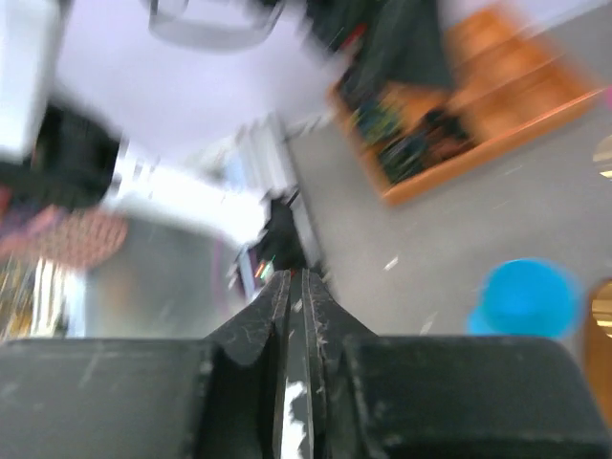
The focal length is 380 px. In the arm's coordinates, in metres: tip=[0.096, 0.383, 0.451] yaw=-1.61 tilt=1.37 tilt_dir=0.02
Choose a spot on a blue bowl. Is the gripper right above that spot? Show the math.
Blue bowl: at (530, 296)
Where the gripper would land: (384, 388)
Gap right in the image ~ 0.178 m
Gap up in the image ~ 0.078 m
Image right, in the arm's axes = (cos(yaw), sin(yaw)) = (cos(-1.61), sin(-1.61)) = (-0.039, -0.999)
Image up, in the arm's axes = (-sin(yaw), cos(yaw)) = (0.999, -0.039)
Move = gap right * image right + gap up * image up = 0.178 * (-0.039, -0.999) + 0.078 * (0.999, -0.039) = (0.071, -0.181) m
Goal = tip + move = (0.096, 0.383) + (0.071, -0.181) = (0.167, 0.202) m
Length of the move = sqrt(0.071**2 + (-0.181)**2) = 0.194 m
Lined up (within 0.02 m)? 0.194 >= 0.02, so no
